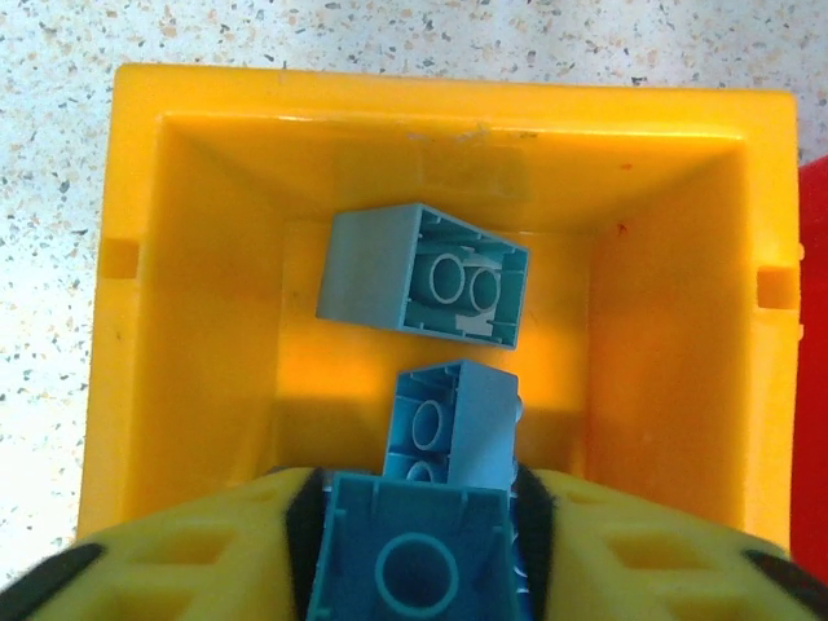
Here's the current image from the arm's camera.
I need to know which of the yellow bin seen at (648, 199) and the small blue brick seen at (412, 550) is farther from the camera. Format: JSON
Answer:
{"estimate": "yellow bin"}
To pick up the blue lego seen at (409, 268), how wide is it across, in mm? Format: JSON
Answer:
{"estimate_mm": 31}
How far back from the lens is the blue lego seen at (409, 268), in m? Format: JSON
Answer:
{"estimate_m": 0.122}
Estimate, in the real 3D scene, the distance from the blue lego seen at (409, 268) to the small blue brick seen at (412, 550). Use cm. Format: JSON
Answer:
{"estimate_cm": 6.3}
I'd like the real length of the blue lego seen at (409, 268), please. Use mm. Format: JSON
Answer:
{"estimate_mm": 58}
